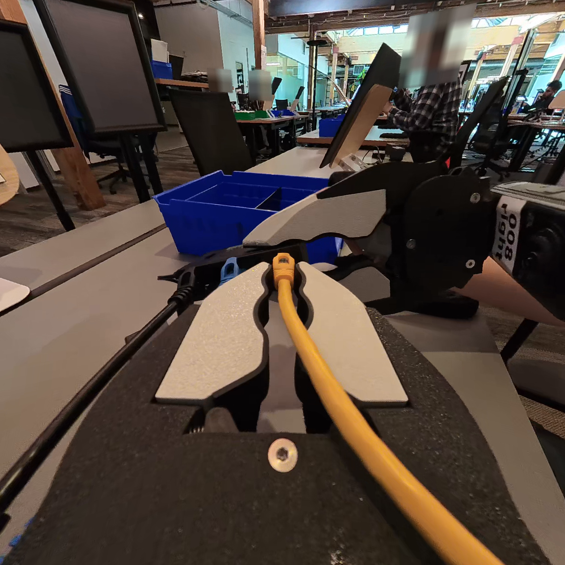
The distance separating the blue plug at (228, 268) and the grey table at (69, 337) is roughly 0.265 metres.
The actual distance between the black switch at (253, 257) and the blue divided bin at (214, 209) is close to 0.246 metres.
The grey table at (69, 337) is more remote from the camera than the blue plug at (228, 268) by 0.142 metres.
In camera coordinates, the blue divided bin at (214, 209) has a depth of 0.363 metres.
Along the camera's viewing axis, the black switch at (253, 257) is 0.149 metres out.
The distance from the camera to the point at (475, 94) is 4.796 metres.
In this image, the depth of the point at (250, 128) is roughly 4.147 metres.
In camera coordinates, the point at (180, 432) has a depth of 0.057 metres.
